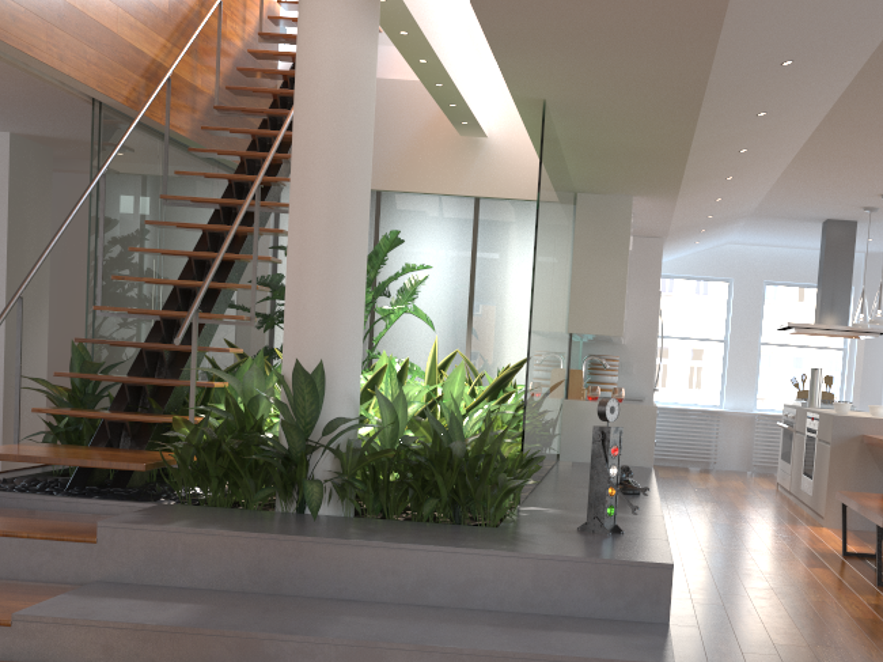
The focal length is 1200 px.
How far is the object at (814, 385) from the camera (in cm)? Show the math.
Endpoints: (816, 367), (814, 408)
Physical size ≈ 36.0 cm
Apparent size = √((816 - 814)² + (408 - 367)²) = 41 px
Depth = focal length × physical size / apparent size = 1200 × 36.0 / 41 = 1053.7 cm
